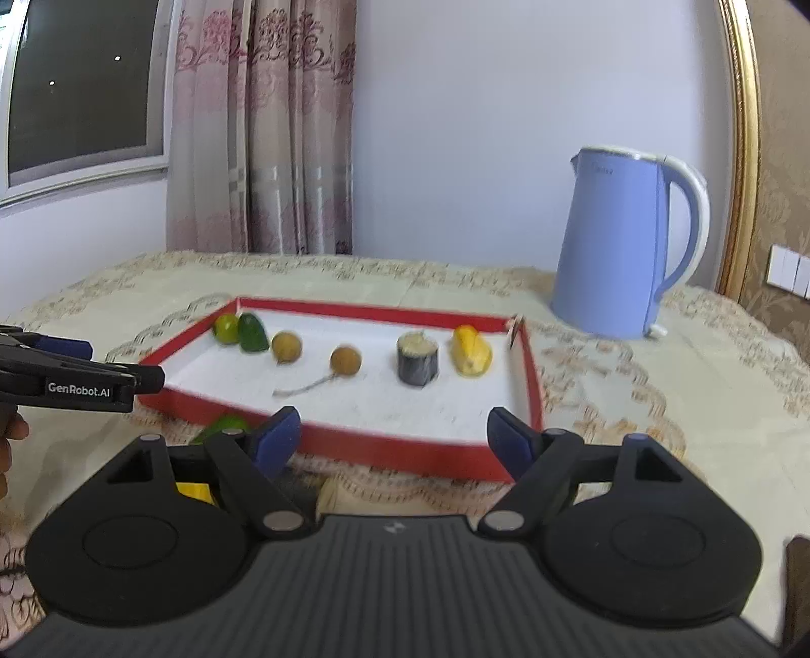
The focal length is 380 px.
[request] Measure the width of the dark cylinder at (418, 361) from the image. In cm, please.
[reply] about 3.4 cm
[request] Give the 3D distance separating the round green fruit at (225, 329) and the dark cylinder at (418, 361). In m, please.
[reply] about 0.205 m
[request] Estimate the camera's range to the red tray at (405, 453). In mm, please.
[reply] about 216 mm
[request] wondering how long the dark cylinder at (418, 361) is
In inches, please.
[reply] about 1.9 in
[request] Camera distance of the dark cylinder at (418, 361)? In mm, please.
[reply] about 310 mm
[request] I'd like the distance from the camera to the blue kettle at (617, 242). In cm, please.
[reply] about 38.7 cm
